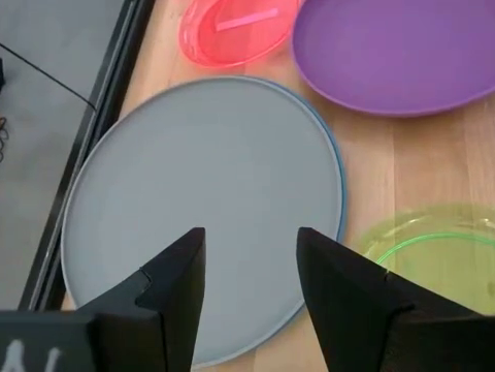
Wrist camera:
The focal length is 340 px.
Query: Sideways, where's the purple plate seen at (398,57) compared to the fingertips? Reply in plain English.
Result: To be in line with the purple plate seen at (398,57), the fingertips should slide 14 cm to the right.
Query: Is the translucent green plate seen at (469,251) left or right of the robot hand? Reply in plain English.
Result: To reach the translucent green plate seen at (469,251), the hand has to go right.
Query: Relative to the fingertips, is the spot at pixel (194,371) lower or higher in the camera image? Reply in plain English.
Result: The spot at pixel (194,371) is lower in the camera image.
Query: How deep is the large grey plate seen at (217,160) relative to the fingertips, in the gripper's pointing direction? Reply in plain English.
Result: In the gripper's forward direction, the gap from the tips to the large grey plate seen at (217,160) measures 21 cm.
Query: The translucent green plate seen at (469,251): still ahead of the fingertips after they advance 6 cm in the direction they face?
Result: Yes.
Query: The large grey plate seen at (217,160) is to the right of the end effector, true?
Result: No.
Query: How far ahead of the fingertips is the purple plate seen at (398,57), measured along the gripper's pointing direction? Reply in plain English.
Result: The purple plate seen at (398,57) lies ahead of the gripper tips, along the gripper axis, by 21 cm.
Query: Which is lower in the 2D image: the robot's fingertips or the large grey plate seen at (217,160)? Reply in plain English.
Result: In the 2D image, the robot's fingertips appear lower than the large grey plate seen at (217,160).
